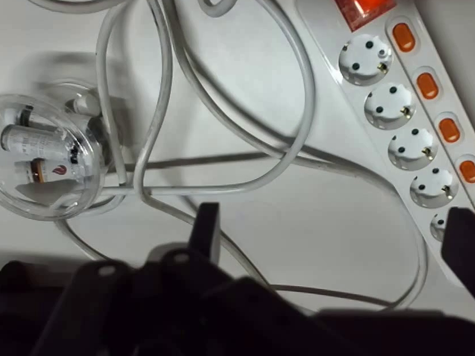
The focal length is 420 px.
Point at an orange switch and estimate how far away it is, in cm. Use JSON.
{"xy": [404, 38], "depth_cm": 30.4}
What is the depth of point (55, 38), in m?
0.376
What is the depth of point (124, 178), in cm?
41.0
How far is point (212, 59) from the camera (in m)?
0.366
